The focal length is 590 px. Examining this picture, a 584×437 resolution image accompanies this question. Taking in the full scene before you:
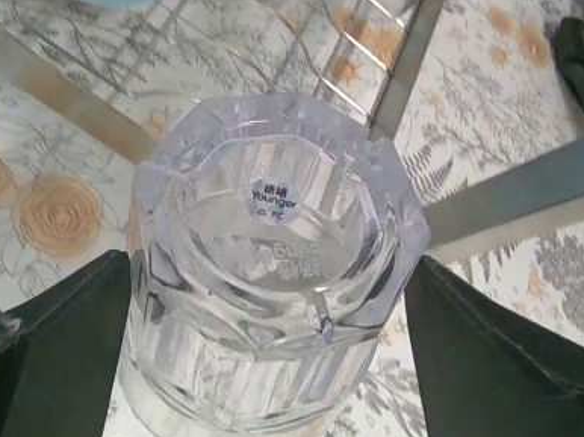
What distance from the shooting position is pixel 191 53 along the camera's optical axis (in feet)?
1.090

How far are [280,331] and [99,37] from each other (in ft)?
0.780

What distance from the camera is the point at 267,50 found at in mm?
362

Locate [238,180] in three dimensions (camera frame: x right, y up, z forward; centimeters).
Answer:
(-1.2, 0.9, 13.3)

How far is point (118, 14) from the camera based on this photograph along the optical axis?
0.314m

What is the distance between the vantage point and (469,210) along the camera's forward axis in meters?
0.170

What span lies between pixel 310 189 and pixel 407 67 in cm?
31.7

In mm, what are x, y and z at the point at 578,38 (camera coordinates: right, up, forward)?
(252, 159, 515)

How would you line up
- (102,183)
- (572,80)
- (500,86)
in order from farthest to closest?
1. (572,80)
2. (500,86)
3. (102,183)

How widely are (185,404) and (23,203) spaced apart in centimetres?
16.0

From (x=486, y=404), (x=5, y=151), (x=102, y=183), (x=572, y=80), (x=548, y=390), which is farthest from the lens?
(x=572, y=80)

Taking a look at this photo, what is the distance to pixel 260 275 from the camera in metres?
0.126

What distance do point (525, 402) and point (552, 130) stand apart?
0.475 metres

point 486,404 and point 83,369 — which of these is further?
point 83,369

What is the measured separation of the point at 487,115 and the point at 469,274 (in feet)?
0.443

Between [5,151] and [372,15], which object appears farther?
[372,15]

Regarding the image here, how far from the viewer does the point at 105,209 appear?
284mm

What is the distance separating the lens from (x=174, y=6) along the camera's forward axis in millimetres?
334

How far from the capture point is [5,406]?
0.083 m

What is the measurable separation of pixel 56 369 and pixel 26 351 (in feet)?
0.043

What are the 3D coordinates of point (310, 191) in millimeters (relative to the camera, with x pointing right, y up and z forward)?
(4, 6, 135)

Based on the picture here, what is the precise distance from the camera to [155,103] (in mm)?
312

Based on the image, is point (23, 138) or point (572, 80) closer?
point (23, 138)
